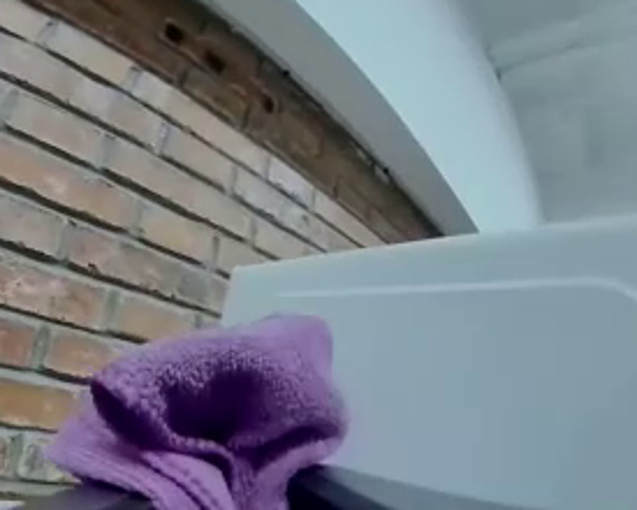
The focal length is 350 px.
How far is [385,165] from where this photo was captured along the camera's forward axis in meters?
0.820

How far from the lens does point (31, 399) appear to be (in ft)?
0.828

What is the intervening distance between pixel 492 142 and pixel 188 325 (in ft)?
4.680

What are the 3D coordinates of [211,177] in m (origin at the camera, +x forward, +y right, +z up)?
(0.476, -0.146, 0.112)

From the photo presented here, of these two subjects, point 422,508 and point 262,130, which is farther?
point 262,130

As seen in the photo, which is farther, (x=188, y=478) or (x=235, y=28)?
(x=235, y=28)

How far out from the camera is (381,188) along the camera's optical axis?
867 millimetres

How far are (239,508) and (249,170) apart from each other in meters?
0.503

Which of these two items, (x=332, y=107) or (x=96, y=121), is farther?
(x=332, y=107)

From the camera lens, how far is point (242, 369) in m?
0.091

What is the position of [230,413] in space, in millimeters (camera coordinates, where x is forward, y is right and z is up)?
(91, -24, -45)

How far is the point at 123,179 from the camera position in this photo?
37.1cm

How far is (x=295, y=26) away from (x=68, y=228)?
43.8 centimetres

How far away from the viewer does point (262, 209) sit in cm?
54.7

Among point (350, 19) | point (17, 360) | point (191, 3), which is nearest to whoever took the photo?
point (17, 360)

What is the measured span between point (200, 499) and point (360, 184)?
0.759 m

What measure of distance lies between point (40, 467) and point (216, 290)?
30.5cm

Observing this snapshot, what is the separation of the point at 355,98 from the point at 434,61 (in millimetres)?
470

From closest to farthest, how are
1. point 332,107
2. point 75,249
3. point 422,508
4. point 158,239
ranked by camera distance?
point 422,508, point 75,249, point 158,239, point 332,107

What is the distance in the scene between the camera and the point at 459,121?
1.023m

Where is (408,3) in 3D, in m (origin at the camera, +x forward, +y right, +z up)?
(0.888, 0.273, 0.683)

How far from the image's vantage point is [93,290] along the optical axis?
0.325 meters

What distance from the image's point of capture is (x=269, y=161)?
57.3 centimetres
